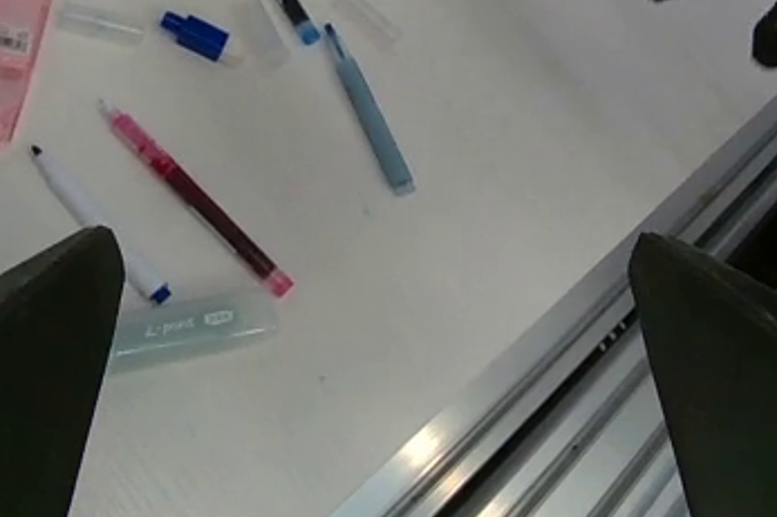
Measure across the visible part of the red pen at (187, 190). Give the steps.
True size ≈ 12.3 cm
Opposite edges: (100, 102), (287, 292)
Size in pixels = √((287 − 100)² + (292 − 102)²) = 267 px
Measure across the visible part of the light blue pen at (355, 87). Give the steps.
True size ≈ 10.4 cm
Opposite edges: (326, 25), (406, 192)
Size in pixels = √((406 − 326)² + (192 − 25)²) = 185 px
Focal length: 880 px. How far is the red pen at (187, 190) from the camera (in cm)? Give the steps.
Distance from the camera = focal length × true size / size in pixels = 880 × 12.3 / 267 = 40.5 cm
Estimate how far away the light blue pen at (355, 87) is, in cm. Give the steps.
Distance from the camera = focal length × true size / size in pixels = 880 × 10.4 / 185 = 49.5 cm
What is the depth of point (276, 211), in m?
0.418
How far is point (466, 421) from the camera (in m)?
0.414
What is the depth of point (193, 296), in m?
0.380
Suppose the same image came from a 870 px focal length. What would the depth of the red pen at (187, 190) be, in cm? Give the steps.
Distance from the camera = focal length × true size / size in pixels = 870 × 12.3 / 267 = 40.1 cm
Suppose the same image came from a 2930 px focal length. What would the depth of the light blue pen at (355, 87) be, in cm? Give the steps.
Distance from the camera = focal length × true size / size in pixels = 2930 × 10.4 / 185 = 164.7 cm
